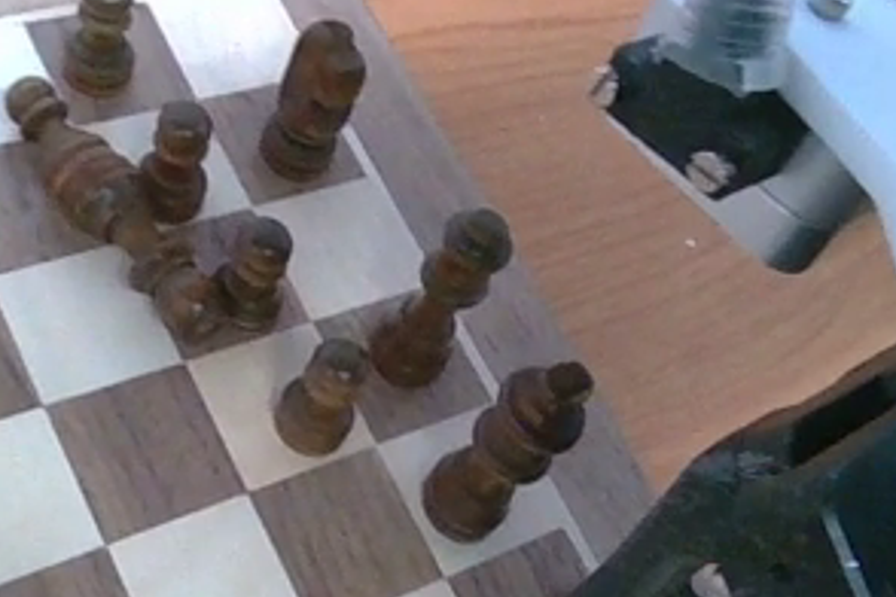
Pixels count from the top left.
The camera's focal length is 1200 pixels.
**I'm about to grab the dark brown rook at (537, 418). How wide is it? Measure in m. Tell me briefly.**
Somewhere near 0.016 m.

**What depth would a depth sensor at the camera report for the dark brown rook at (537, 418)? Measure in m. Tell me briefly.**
Roughly 0.202 m.

